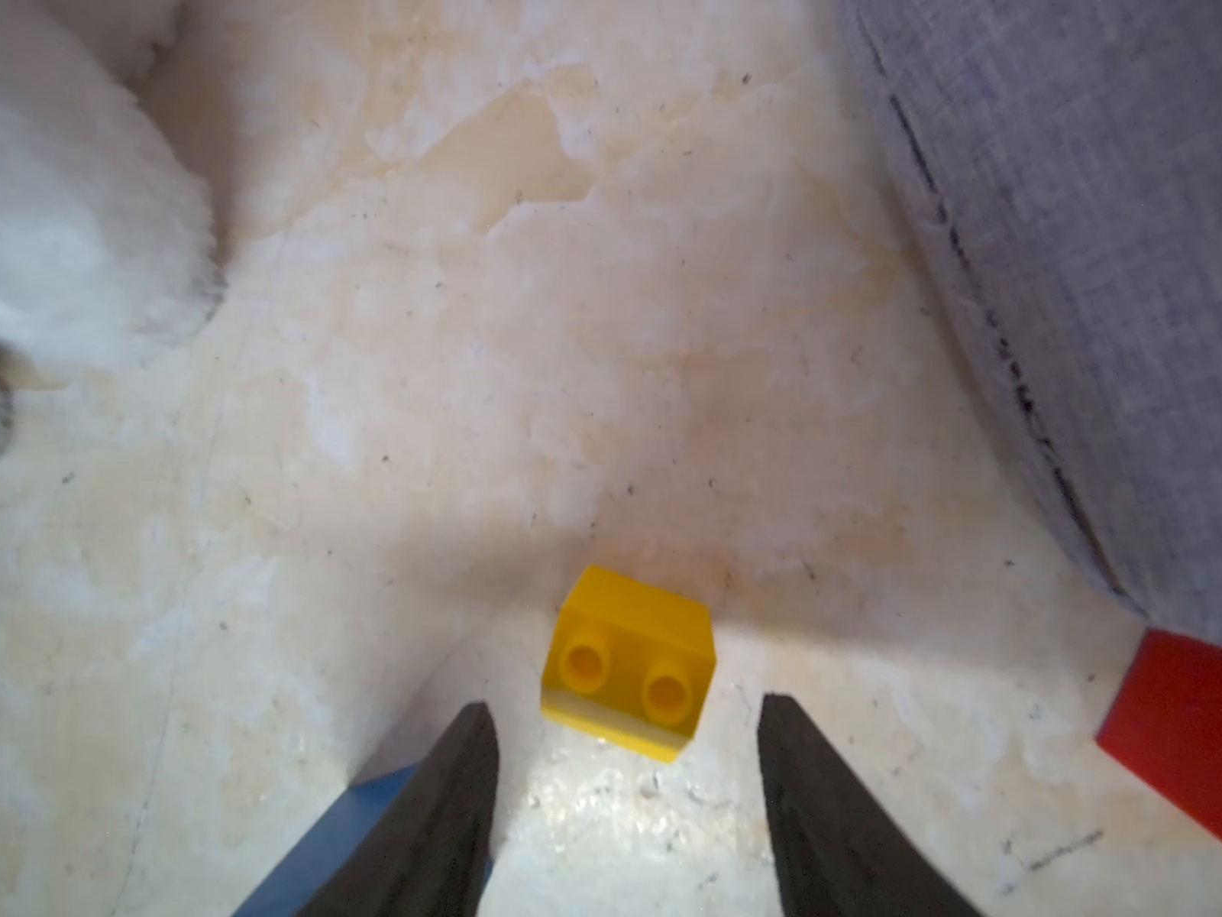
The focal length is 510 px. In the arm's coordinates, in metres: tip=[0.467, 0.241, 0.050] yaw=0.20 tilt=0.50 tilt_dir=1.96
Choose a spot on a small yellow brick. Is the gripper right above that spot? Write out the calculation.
Small yellow brick: at (628, 665)
Where the gripper would land: (627, 730)
Offset right in the picture ≈ 0.000 m
Offset up in the picture ≈ 0.011 m
Picture right, in the arm's axes = (cos(yaw), sin(yaw)) = (cos(0.20), sin(0.20)) = (0.980, 0.199)
Picture up, in the arm's axes = (-sin(yaw), cos(yaw)) = (-0.199, 0.980)
Move = offset right · picture right + offset up · picture up = 0.000 · (0.980, 0.199) + 0.011 · (-0.199, 0.980) = (-0.002, 0.011) m
Goal = tip + move = (0.467, 0.241) + (-0.002, 0.011) = (0.465, 0.252) m
Distance to move = √((-0.002)² + 0.011²) = 0.011 m
Lined up (within 0.02 m)? 0.011 < 0.02, so yes
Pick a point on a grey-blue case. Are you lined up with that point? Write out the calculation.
Grey-blue case: at (1123, 277)
Where the gripper would land: (627, 730)
Offset right in the picture ≈ 0.083 m
Offset up in the picture ≈ 0.077 m
Picture right, in the arm's axes = (cos(yaw), sin(yaw)) = (cos(0.20), sin(0.20)) = (0.980, 0.199)
Picture up, in the arm's axes = (-sin(yaw), cos(yaw)) = (-0.199, 0.980)
Move = offset right · picture right + offset up · picture up = 0.083 · (0.980, 0.199) + 0.077 · (-0.199, 0.980) = (0.066, 0.092) m
Goal = tip + move = (0.467, 0.241) + (0.066, 0.092) = (0.533, 0.333) m
Distance to move = √(0.066² + 0.092²) = 0.113 m
Lined up (within 0.02 m)? 0.113 ≥ 0.02, so no
